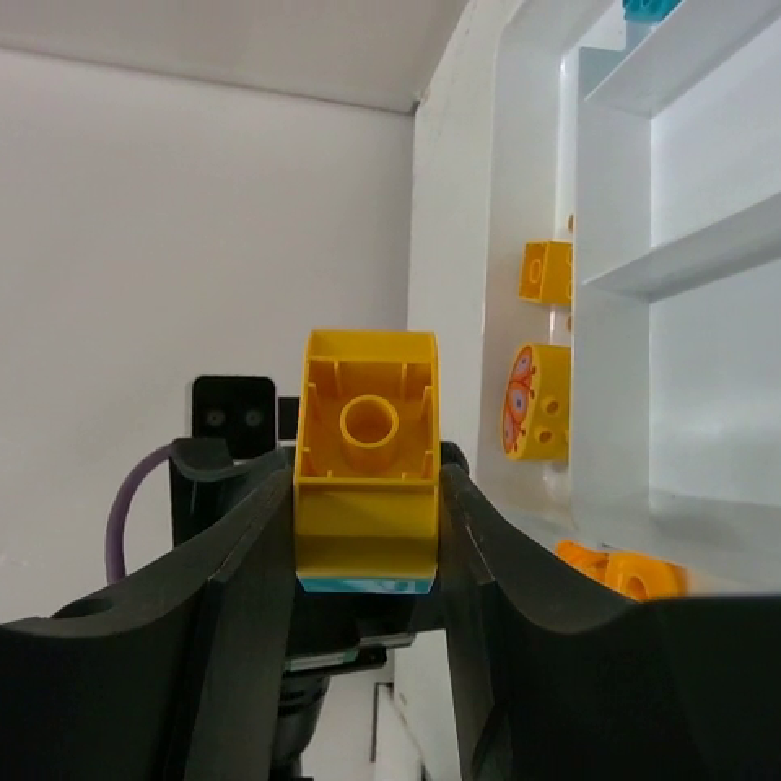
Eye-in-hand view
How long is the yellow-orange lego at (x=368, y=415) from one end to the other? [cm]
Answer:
Around 6.1 cm.
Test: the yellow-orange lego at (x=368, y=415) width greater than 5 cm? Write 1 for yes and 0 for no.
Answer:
0
